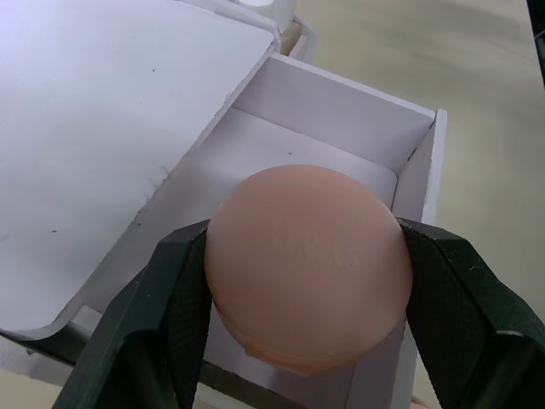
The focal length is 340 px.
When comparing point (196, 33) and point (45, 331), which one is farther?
point (196, 33)

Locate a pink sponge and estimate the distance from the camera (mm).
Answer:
(306, 267), 76 mm

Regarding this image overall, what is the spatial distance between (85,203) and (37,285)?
2.5cm

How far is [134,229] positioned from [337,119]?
11.5 centimetres

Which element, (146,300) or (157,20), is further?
(157,20)

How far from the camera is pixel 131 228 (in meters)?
0.093

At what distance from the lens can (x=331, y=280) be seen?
2.94 inches

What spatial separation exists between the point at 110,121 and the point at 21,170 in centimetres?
3.1

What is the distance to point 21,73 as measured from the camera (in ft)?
0.408

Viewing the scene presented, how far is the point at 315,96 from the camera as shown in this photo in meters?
0.165

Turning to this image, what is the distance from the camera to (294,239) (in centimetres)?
7.9

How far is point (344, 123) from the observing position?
17.0cm

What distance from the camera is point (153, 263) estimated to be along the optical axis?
0.224ft

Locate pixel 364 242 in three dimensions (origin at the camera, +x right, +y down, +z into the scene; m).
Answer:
(0.022, 0.010, 0.080)

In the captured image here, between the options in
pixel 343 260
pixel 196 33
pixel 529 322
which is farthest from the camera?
pixel 196 33

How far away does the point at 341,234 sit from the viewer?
0.265 ft

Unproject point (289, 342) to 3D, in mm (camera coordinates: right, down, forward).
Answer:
(4, 30, 70)
